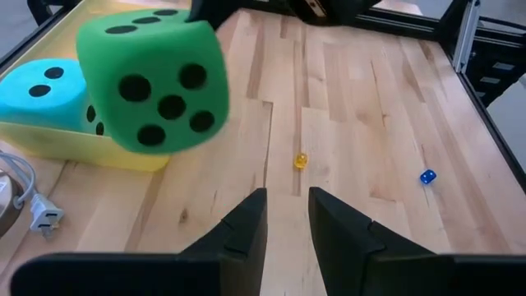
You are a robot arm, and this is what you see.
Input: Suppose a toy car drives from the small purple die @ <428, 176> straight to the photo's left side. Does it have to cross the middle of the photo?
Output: Yes
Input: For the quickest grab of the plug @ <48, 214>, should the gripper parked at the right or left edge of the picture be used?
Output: Left
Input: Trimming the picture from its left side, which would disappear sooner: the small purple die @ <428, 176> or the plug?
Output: The plug
